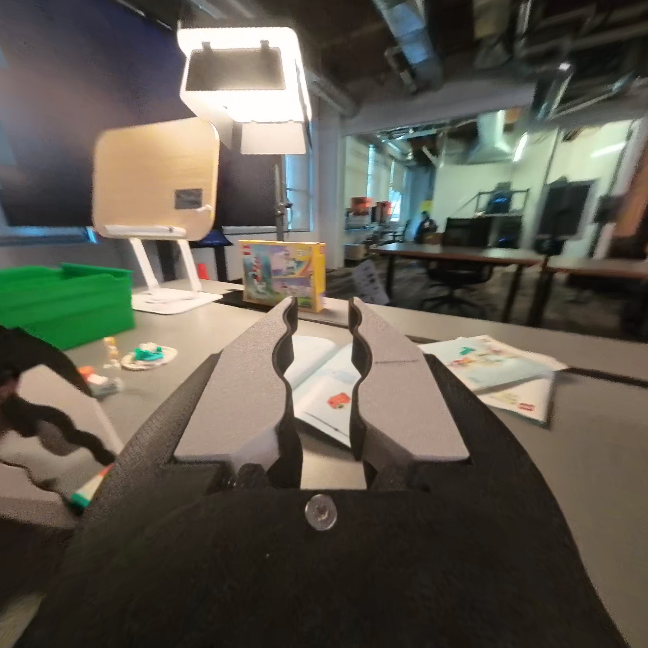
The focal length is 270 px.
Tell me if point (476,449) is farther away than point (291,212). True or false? false
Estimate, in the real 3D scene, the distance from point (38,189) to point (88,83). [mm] about 523 mm
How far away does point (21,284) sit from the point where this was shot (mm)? about 489 mm
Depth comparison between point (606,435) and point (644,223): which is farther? point (644,223)
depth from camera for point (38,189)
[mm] about 1130 mm
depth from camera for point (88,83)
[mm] about 1192 mm
